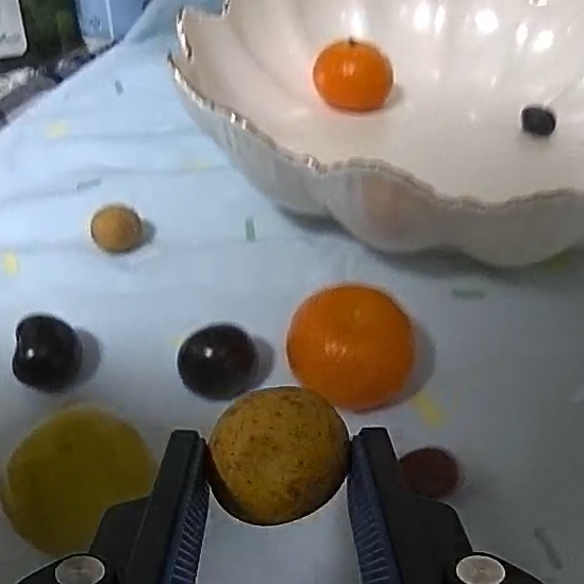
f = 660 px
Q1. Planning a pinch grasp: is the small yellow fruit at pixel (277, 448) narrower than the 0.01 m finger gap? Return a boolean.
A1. False

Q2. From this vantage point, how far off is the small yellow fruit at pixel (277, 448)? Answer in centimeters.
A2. 10.9 cm.

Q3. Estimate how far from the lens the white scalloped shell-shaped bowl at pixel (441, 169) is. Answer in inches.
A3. 13.1 in.

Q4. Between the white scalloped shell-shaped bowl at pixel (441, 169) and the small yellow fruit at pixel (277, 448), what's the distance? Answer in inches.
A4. 10.0 in.

